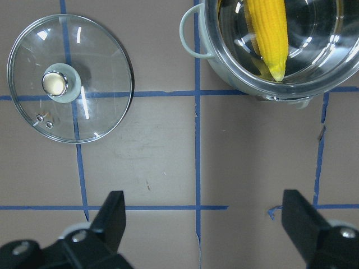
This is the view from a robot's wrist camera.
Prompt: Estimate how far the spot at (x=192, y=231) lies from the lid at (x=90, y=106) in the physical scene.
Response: ~32.9 centimetres

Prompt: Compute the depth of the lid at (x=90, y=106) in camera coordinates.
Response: ~50.4 centimetres

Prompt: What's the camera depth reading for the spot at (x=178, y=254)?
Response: ~56.8 centimetres

